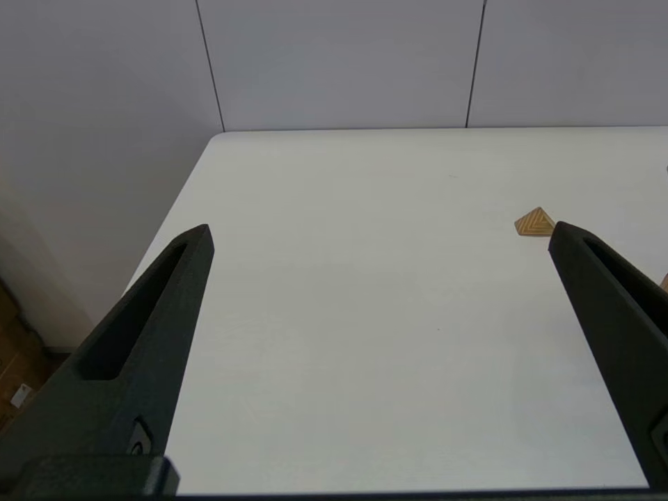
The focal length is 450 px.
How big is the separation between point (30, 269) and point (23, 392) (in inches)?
13.96

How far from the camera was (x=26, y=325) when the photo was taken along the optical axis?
48.26 inches

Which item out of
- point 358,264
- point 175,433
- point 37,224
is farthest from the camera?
point 37,224

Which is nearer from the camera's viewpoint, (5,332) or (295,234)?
(295,234)

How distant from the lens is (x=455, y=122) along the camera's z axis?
0.71 metres

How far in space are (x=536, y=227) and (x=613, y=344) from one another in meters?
0.45

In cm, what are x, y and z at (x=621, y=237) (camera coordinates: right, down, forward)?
(32.6, -1.5, 49.1)

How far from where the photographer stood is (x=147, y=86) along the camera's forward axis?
71.7cm

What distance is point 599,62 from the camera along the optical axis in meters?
0.64

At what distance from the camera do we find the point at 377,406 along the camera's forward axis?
0.35 m

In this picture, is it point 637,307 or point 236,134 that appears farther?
point 236,134

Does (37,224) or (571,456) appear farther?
(37,224)

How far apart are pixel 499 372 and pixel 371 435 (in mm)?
122

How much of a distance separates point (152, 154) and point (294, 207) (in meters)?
0.37

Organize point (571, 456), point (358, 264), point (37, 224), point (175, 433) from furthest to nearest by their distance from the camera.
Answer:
point (37, 224) > point (358, 264) > point (175, 433) > point (571, 456)

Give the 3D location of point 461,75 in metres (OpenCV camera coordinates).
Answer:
(0.191, -0.262, 0.664)

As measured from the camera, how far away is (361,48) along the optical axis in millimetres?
651

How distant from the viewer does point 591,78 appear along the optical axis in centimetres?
65.2

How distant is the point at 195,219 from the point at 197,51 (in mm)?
285

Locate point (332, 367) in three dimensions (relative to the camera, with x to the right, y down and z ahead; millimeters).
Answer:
(-1, 100, 381)

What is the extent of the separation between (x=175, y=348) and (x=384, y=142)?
63.6cm

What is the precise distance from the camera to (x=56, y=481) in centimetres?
5.5

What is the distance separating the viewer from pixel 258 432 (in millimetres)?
340
